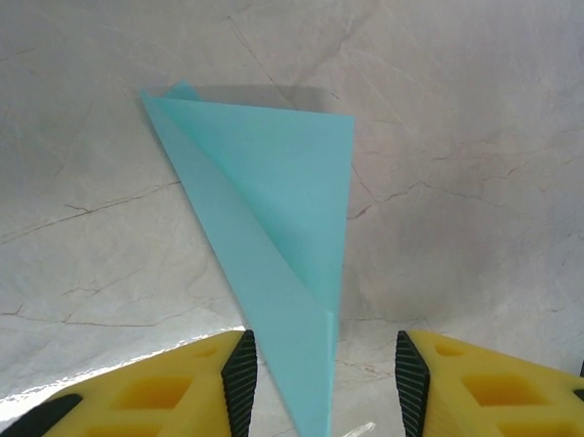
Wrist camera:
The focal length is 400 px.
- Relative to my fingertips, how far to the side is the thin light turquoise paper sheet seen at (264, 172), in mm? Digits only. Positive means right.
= -26
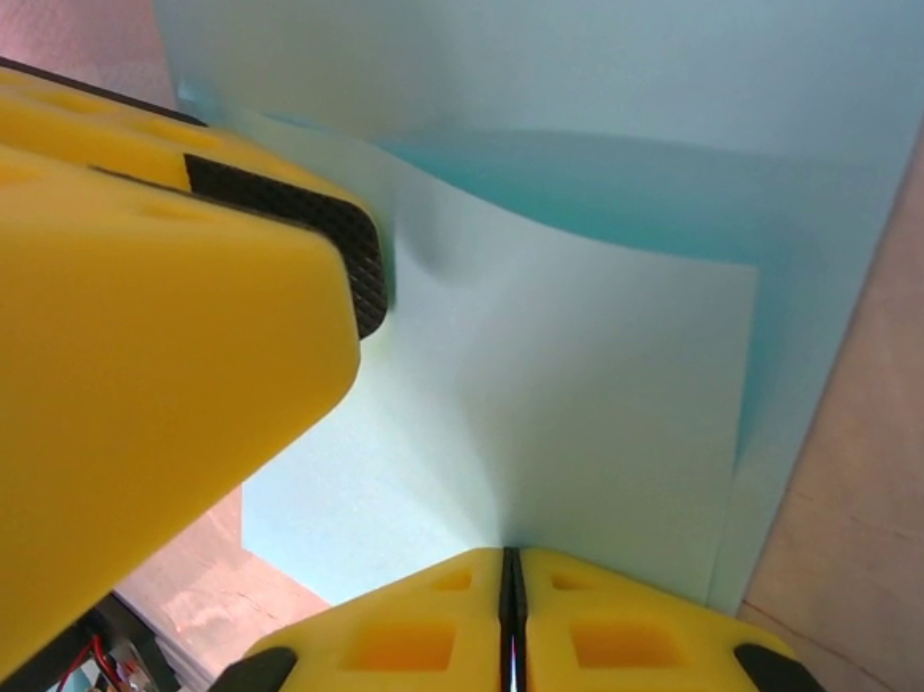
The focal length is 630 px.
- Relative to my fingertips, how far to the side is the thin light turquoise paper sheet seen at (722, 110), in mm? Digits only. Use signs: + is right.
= 16
